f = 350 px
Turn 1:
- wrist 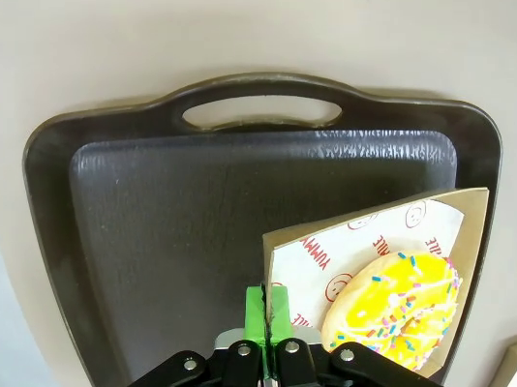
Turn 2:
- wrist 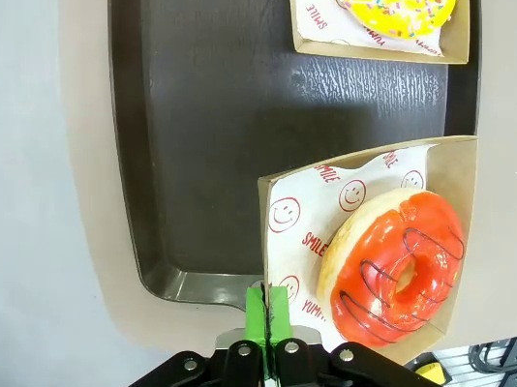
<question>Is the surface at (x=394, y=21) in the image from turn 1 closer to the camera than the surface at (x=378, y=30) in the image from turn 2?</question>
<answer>Yes.</answer>
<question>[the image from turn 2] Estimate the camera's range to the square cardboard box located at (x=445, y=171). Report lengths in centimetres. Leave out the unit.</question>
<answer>17.3</answer>
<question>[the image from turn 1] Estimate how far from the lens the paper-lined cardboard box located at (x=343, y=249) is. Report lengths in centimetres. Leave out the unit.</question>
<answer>15.5</answer>
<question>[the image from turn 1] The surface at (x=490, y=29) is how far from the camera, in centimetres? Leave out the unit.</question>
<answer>17.9</answer>
